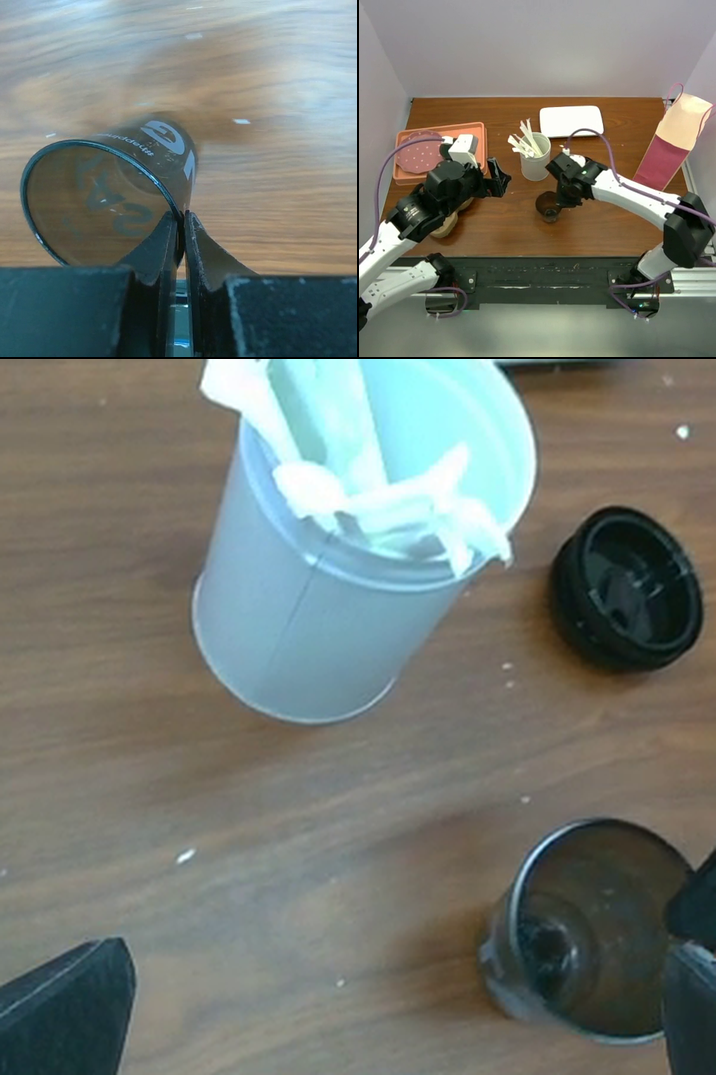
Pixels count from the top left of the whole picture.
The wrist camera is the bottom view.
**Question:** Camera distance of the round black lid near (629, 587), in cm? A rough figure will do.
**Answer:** About 53 cm.

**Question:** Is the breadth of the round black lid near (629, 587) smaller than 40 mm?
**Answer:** Nope.

